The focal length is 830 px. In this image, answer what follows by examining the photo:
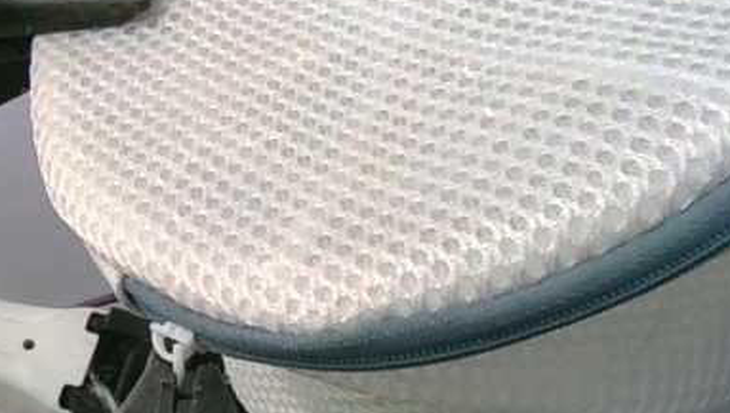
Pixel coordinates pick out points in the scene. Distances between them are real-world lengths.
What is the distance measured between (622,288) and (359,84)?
5.9 centimetres

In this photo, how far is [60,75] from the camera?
169 mm

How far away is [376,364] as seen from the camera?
133 millimetres

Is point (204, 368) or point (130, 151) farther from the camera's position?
point (130, 151)

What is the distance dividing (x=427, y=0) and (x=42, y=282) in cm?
65.7

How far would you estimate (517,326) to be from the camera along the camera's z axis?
13.0 cm

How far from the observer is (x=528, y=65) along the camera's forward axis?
15.1 cm

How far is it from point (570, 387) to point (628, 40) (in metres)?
0.059

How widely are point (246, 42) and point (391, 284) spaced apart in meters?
0.065

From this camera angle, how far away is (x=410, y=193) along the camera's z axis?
0.140 metres

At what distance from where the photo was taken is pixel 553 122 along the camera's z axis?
0.467ft

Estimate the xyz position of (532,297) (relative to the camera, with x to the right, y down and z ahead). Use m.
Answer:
(0.025, 0.014, 0.130)

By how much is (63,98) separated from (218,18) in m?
0.036

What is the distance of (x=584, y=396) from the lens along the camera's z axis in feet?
0.486

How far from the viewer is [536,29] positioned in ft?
0.510

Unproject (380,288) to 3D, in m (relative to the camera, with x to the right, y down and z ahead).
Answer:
(0.002, 0.013, 0.131)

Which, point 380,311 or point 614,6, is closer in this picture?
point 380,311

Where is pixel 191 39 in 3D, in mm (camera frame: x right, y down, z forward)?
(-36, -35, 171)

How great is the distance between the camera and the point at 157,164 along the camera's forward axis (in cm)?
15.3

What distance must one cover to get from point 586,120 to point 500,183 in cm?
1.7

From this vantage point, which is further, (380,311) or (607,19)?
(607,19)
